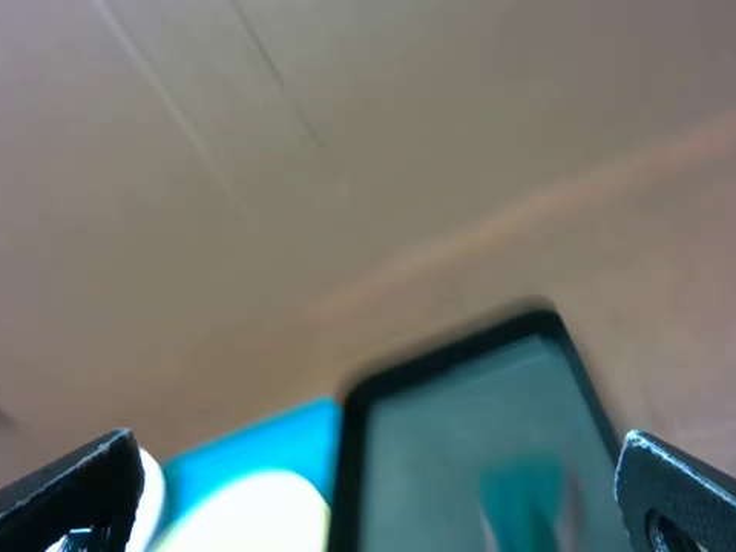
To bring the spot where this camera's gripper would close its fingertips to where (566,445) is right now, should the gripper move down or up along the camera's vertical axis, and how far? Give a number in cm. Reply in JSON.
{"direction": "down", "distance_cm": 7.6}

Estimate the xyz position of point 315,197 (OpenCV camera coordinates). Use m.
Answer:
(-0.067, -0.101, 0.639)

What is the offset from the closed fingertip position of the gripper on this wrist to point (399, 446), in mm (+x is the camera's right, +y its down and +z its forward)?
(24, 101, 299)

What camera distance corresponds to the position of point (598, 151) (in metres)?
0.572

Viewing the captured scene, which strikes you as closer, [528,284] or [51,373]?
[528,284]

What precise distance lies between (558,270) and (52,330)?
2.549 feet

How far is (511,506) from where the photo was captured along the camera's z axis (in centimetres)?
27.5

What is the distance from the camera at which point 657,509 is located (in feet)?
0.266

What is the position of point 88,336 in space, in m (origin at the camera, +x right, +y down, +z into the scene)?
(-0.452, 0.098, 0.809)

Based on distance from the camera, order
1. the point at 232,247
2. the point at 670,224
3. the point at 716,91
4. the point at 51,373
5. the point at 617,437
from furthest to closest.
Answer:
1. the point at 51,373
2. the point at 232,247
3. the point at 716,91
4. the point at 670,224
5. the point at 617,437

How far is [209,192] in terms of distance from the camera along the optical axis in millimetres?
654

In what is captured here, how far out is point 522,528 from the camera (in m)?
0.262

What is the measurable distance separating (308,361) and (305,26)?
1.224 ft

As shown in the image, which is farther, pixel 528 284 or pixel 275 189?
pixel 275 189

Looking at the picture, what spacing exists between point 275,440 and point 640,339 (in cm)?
32.9

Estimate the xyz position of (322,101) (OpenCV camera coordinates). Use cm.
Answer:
(-5.2, -20.3, 57.9)

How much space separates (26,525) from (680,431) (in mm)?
325

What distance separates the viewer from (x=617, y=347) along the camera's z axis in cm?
36.2

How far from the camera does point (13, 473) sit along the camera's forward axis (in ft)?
2.540

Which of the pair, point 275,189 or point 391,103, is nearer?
point 391,103

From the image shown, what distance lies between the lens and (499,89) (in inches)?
21.69

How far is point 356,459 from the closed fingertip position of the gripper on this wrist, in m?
0.312

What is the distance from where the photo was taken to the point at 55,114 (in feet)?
2.048

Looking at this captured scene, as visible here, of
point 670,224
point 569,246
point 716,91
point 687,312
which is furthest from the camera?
point 716,91

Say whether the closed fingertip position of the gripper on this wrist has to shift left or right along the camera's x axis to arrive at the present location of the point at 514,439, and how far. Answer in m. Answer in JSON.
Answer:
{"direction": "right", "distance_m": 0.100}

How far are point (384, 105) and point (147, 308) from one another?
0.473 meters
